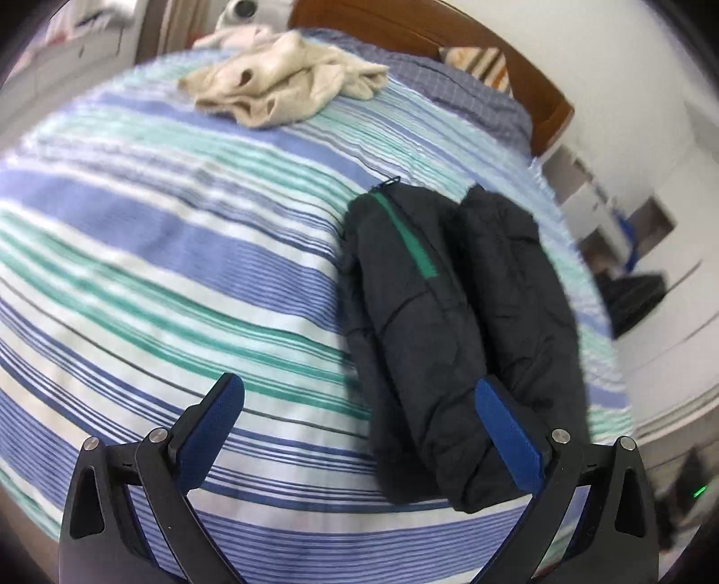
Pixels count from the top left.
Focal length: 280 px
Question: Give me the direct distance from the surface at x=164, y=238 to the surface at x=454, y=237.
[a] 10.7 cm
[b] 16.4 cm
[c] 25.3 cm
Answer: c

Question: Give me the direct distance from the surface at x=366, y=186 to the surface at x=207, y=329.
[a] 44.2 cm
[b] 70.2 cm
[c] 27.8 cm
Answer: c

Question: Give me the direct distance from the surface at x=382, y=374 to the surface at x=385, y=351.
[a] 1.9 cm
[b] 3.3 cm
Answer: a

Question: The surface at x=391, y=459 — depth?
[a] 10.2 cm
[b] 6.1 cm
[c] 17.1 cm
Answer: c

Question: Report the depth value at the surface at x=164, y=238.
[a] 9.6 cm
[b] 19.3 cm
Answer: b

Question: Work out whether the surface at x=382, y=374 or the surface at x=454, y=237 is the more distant one.
[a] the surface at x=382, y=374
[b] the surface at x=454, y=237
Answer: b

Question: Let me know the depth of the surface at x=207, y=329.
[a] 18.0 cm
[b] 6.9 cm
[c] 11.2 cm
Answer: a

